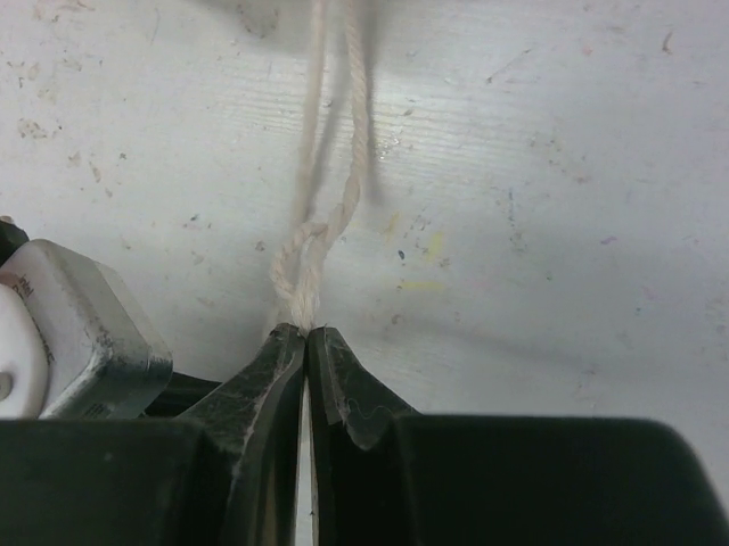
What's the range from the camera to point [333, 411] in metres?
Answer:
0.081 meters
Which one is more distant from the lens: point [144, 225] or point [639, 212]?
Answer:
Point [144, 225]
Could you estimate how far point [693, 289] is from the camera in metres?
Answer:
0.214 meters
Does point [294, 126] sit beyond the 0.5 meters mark from the camera? (Y/N)
Answer:
N
Is point [271, 357] more in the foreground than point [306, 224]? (Y/N)
Answer:
Y
What's the as-the-crow-flies distance from point [306, 224] to point [693, 289] in metres?
Answer:
0.167 meters
